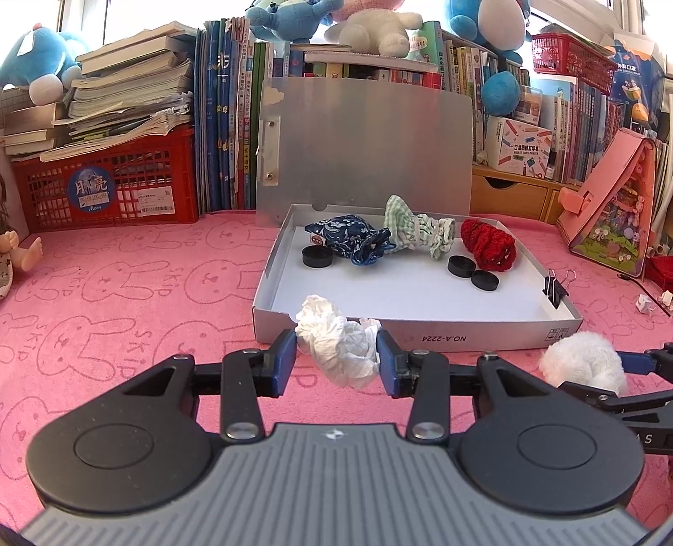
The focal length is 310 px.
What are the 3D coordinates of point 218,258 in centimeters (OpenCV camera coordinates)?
(-13.7, -0.7, 35.0)

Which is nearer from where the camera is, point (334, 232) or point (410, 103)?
point (334, 232)

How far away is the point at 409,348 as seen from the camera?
23.9cm

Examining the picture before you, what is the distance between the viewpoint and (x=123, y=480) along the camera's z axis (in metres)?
0.04

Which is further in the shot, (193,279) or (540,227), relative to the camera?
(540,227)

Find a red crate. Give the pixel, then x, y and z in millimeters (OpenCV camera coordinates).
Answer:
(105,185), at (-362, -124, 385)

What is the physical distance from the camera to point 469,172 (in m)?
0.44

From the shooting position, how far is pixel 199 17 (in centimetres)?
46.3

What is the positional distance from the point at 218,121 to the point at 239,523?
1.511 ft

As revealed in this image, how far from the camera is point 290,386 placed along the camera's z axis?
210 millimetres

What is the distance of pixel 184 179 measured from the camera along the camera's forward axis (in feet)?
1.32

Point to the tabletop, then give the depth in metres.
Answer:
(126, 294), 0.275 metres

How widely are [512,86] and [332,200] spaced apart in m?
0.37

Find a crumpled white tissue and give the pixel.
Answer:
(341, 345)

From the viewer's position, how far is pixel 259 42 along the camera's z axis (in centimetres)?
36.1

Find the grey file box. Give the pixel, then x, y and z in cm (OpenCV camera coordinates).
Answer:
[421, 336], at (6.5, 5.6, 23.2)

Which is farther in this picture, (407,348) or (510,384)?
(407,348)

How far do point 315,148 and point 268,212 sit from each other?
111mm

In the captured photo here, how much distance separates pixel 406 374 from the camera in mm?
100

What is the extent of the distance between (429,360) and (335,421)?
0.385 ft

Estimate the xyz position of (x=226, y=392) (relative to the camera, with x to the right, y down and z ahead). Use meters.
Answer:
(-0.028, 0.034, 0.074)

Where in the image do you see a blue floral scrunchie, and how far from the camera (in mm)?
(349,240), 343 mm
